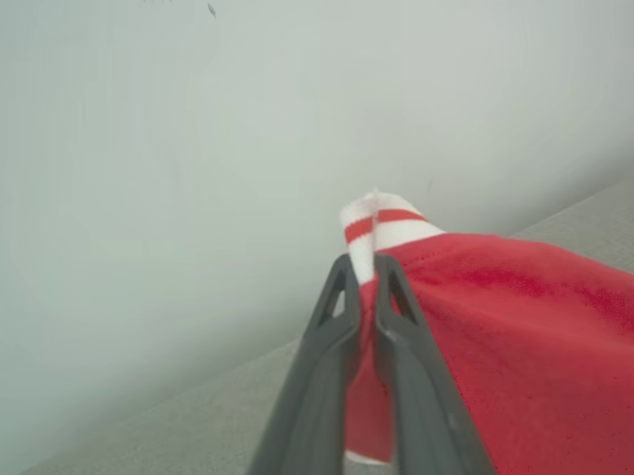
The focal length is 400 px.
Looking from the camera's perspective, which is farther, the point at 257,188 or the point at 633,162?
the point at 633,162

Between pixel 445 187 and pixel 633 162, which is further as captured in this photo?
pixel 633 162

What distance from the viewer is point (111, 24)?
1.011 ft

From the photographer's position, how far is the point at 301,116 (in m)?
0.389

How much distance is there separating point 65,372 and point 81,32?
335 mm

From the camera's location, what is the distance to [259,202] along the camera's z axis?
41.5 centimetres

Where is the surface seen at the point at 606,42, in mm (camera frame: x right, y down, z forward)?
(374, -254, 473)

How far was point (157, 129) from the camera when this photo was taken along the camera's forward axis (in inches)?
13.89

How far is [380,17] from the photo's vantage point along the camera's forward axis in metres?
0.371

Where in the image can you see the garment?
[602,368]

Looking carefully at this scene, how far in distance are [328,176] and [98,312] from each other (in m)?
0.275

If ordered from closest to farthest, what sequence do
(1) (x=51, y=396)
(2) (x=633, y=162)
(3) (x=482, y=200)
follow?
1. (1) (x=51, y=396)
2. (3) (x=482, y=200)
3. (2) (x=633, y=162)

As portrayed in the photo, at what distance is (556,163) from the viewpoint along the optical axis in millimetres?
538

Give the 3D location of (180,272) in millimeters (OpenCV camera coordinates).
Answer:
(-143, 37, 419)

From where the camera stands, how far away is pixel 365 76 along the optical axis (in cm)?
39.2

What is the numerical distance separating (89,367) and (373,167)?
381 mm

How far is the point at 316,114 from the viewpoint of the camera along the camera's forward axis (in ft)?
1.289

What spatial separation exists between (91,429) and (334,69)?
49.0 centimetres
